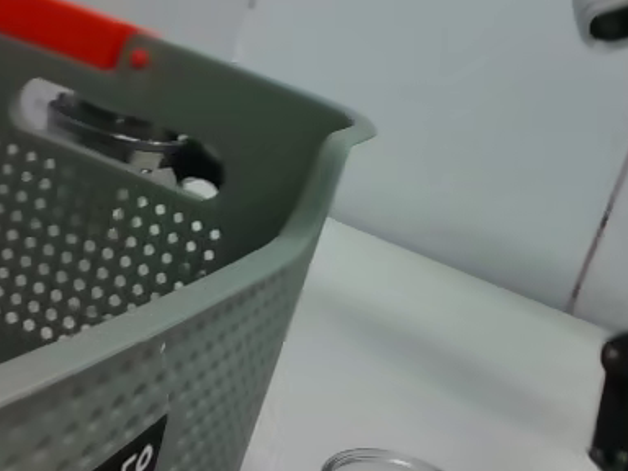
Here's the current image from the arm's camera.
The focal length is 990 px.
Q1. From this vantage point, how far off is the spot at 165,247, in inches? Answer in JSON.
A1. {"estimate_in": 18.1}

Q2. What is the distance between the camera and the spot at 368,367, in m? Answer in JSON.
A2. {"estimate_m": 0.668}

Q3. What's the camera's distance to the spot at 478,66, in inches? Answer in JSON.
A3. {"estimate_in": 35.9}

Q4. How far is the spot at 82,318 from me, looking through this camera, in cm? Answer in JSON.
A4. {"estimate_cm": 48.1}

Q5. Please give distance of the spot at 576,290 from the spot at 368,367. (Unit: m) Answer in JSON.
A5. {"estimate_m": 0.323}

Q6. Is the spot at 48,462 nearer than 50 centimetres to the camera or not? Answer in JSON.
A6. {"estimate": true}

